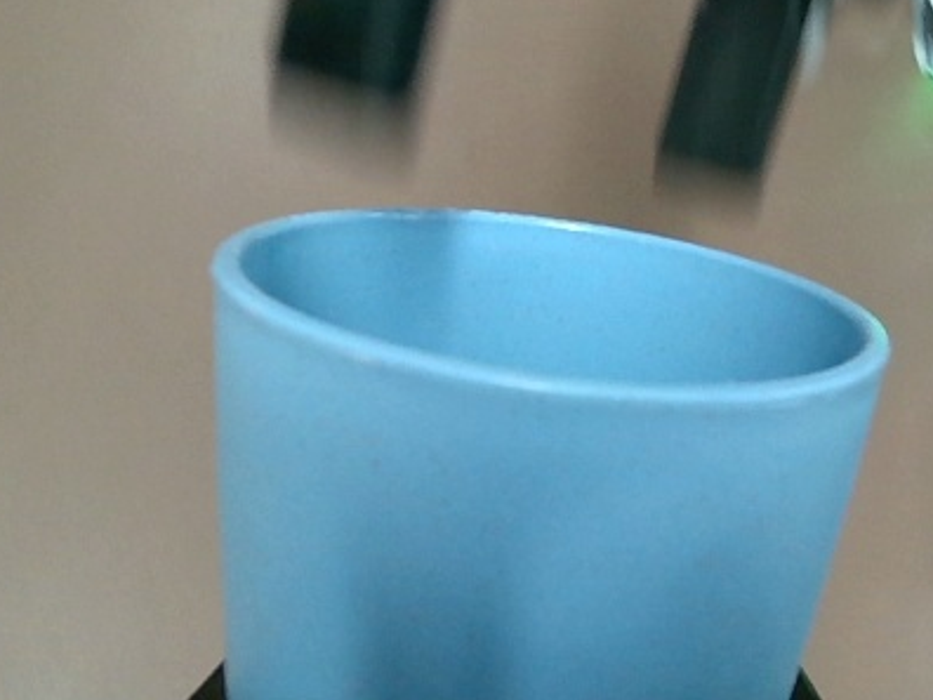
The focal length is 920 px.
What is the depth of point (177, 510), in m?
0.464
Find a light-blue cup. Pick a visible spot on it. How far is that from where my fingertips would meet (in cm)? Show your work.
Where the fingertips would meet: pixel (520, 642), depth ~ 16.4 cm
Light-blue cup: pixel (540, 458), depth ~ 7.8 cm
Ahead = object depth - fingertip depth = 7.8 - 16.4 = -8.6 cm
Right of the fingertips ~ 0.7 cm
Down from the fingertips ~ -4.9 cm
Total distance = sqrt(ahead**2 + right**2 + down**2) = sqrt((-8.6)**2 + 0.7**2 + (-4.9)**2) = 9.9 cm
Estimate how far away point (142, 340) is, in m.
0.493
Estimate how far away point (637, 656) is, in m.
0.088
